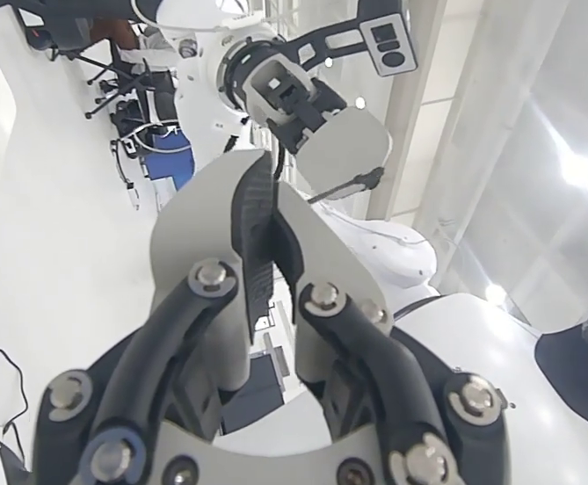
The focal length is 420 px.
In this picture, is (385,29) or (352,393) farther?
(385,29)

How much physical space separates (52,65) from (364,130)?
3.230 m

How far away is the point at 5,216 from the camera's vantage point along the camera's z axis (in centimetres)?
185.3

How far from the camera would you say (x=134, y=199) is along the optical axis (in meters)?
4.400

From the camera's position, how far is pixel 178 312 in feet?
0.267

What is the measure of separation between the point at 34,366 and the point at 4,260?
1.620 feet

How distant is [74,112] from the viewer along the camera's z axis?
301.6 centimetres

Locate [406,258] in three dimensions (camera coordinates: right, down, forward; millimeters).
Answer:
(155, 21, 600)

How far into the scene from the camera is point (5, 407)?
1526 millimetres

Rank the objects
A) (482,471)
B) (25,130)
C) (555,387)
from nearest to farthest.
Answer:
1. (482,471)
2. (555,387)
3. (25,130)

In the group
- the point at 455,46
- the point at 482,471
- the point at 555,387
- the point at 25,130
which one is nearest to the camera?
the point at 482,471

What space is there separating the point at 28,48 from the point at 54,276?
4.686 feet

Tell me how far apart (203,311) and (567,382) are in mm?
507

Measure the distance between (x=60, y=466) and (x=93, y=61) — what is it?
3.764 meters

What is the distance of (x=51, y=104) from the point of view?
260.4cm

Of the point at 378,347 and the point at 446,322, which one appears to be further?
the point at 446,322

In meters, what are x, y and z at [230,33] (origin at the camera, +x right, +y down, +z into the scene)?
(-0.050, -0.168, 0.317)

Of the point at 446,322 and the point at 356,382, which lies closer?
the point at 356,382

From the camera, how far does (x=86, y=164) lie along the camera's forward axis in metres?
3.094

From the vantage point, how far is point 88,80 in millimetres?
3470

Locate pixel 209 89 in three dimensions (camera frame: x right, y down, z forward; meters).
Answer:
(-0.072, -0.133, 0.348)

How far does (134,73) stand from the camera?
3234mm

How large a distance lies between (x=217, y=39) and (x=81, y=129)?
10.823ft
